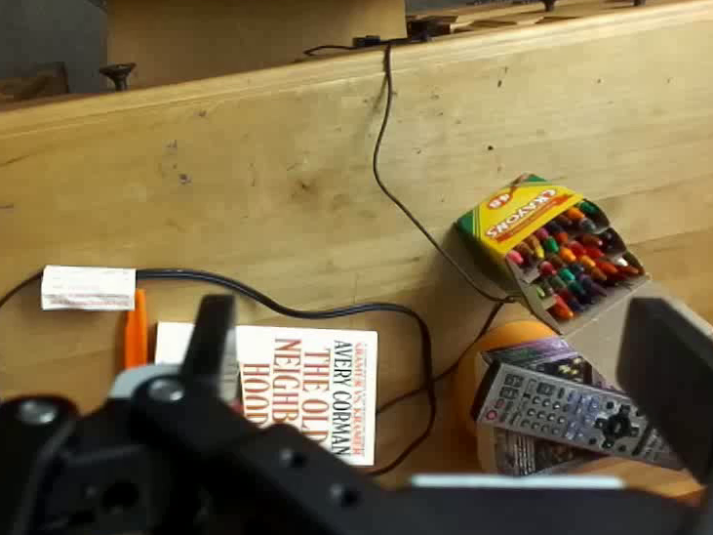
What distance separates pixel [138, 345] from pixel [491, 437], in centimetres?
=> 28.3 cm
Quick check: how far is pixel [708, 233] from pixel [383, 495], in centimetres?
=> 65.5 cm
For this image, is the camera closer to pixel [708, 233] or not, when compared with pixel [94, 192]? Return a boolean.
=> False
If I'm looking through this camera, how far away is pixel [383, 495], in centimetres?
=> 8.7 cm
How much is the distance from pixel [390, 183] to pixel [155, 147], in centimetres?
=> 18.3 cm
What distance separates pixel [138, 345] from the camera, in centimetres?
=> 54.7 cm
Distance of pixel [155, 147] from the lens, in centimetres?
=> 50.7 cm
